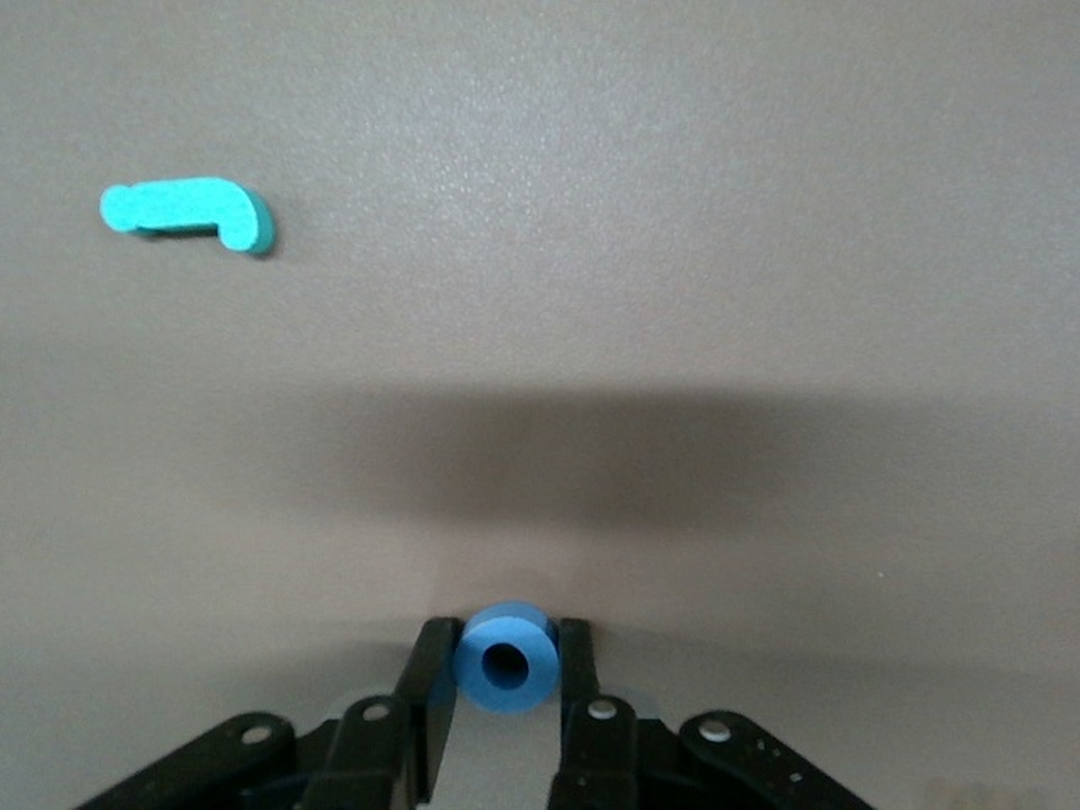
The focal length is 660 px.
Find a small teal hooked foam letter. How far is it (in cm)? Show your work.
Pixel: (189, 203)
Endpoints: (103, 194), (273, 221)
Span in the image = sqrt((273 - 103)^2 + (221 - 194)^2) = 172 px
Physical span ≈ 3.4 cm
Distance from the camera = focal length * physical span / span in the image = 660 * 3.4 / 172 = 13.0 cm
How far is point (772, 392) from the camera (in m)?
0.14
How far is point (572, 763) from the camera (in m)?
0.10
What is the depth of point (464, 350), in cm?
14.5
